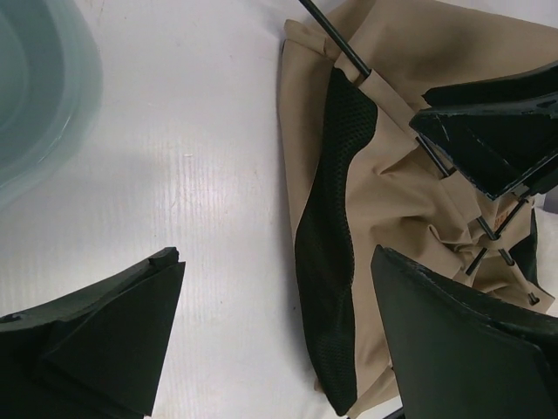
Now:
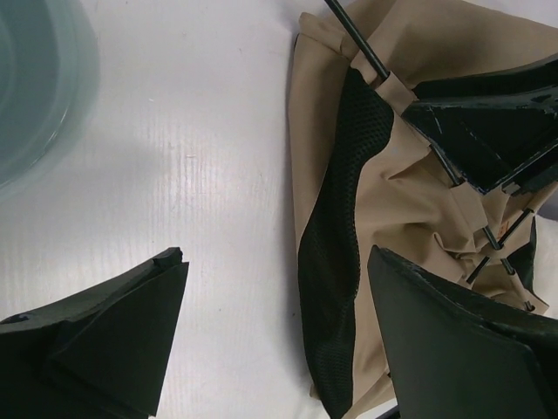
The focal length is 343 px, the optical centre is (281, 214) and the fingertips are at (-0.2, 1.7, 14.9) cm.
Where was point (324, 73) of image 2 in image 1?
[311, 75]
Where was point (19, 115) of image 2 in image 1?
[30, 120]
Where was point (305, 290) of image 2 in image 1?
[303, 281]
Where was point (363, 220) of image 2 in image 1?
[358, 215]
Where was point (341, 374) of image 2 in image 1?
[343, 366]
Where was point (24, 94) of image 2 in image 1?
[34, 101]
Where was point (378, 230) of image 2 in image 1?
[375, 225]
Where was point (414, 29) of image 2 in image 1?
[393, 29]
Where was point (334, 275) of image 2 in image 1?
[329, 265]
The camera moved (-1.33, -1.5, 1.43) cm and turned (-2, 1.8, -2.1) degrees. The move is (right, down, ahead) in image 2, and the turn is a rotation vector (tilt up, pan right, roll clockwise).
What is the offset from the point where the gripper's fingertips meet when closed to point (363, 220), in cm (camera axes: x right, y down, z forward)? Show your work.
Match in image 1: (358, 215)
Lens distortion: small
With the camera's turn undone = (358, 215) rotated by (2, -1.8, 2.1) degrees = (347, 206)
Parallax in x = 347 - 363 = -16 px
Pixels from centre = 347 - 281 = 66 px
Depth = (focal length * move right - pixels from centre * move ahead) / parallax = (343 * (-1.33) - 66 * 1.43) / (-16) = (-456.19 - 94.38) / (-16) = -550.57 / (-16) = 34.4 cm
Right of the camera = (x - centre x) * depth / focal length = (363 - 281) * 34.4 / 343 = 8.2 cm
Down from the camera = (y - centre y) * depth / focal length = (220 - 214) * 34.4 / 343 = 0.6 cm
Offset = (right, down, depth) - fingertips = (8.2, 0.6, 34.4) - (-0.2, 1.7, 14.9) = (8.4, -1.1, 19.5) cm
Between the fingers? no
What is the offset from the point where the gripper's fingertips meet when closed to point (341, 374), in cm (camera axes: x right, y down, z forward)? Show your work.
Match in image 1: (343, 366)
Lens distortion: small
With the camera's turn undone = (343, 366) rotated by (2, -1.8, 2.1) degrees = (326, 353)
Parallax in y = 353 - 374 = -21 px
Pixels from centre = 353 - 214 = 139 px
Depth = (focal length * move down - pixels from centre * move ahead) / parallax = (343 * (-1.5) - 139 * 1.43) / (-21) = (-514.5 - 198.77) / (-21) = -713.27 / (-21) = 34.0 cm
Right of the camera = (x - centre x) * depth / focal length = (341 - 281) * 34.0 / 343 = 5.9 cm
Down from the camera = (y - centre y) * depth / focal length = (374 - 214) * 34.0 / 343 = 15.9 cm
Offset = (right, down, depth) - fingertips = (5.9, 15.9, 34.0) - (-0.2, 1.7, 14.9) = (6.1, 14.2, 19.1) cm
Between the fingers? no
